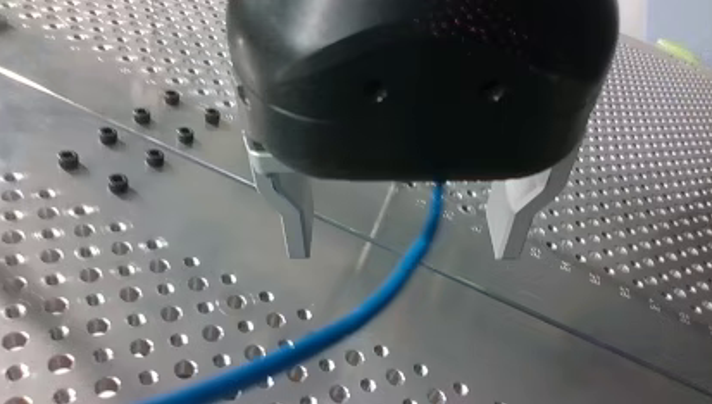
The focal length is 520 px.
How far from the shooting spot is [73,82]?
1.107 ft

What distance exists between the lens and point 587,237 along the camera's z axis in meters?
0.363

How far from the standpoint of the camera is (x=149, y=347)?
0.702ft

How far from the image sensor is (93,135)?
0.993 ft

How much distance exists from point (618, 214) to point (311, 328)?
275mm

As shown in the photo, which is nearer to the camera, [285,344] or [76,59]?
[285,344]

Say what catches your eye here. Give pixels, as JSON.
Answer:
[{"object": "blue cable", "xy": [397, 278]}]

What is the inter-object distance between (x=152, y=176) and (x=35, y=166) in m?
0.056

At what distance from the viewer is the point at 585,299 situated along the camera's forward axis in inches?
12.27

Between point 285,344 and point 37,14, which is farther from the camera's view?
point 37,14

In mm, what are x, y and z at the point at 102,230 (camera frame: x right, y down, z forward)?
(-121, 14, 252)

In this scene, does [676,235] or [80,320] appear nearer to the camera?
[80,320]

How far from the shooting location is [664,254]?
374mm

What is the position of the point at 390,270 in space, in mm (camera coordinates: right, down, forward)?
(19, 37, 285)

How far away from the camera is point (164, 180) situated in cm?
29.0

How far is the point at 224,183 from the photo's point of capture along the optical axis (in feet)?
0.992

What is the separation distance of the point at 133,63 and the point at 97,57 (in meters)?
0.023

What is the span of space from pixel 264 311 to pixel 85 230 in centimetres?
9.5
